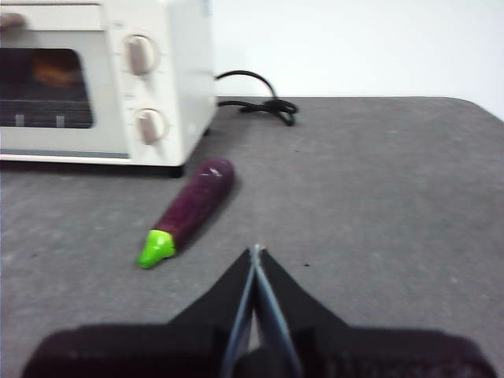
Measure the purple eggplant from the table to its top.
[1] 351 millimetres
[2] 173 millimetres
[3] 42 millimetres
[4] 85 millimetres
[3] 42 millimetres
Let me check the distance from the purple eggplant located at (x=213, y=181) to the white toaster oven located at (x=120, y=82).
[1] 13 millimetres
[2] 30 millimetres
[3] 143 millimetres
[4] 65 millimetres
[3] 143 millimetres
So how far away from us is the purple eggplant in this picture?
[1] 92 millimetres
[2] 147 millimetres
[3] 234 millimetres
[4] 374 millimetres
[4] 374 millimetres
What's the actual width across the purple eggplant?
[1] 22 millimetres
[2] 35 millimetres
[2] 35 millimetres
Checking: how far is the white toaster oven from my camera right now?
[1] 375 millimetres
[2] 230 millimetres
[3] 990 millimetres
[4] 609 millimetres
[1] 375 millimetres
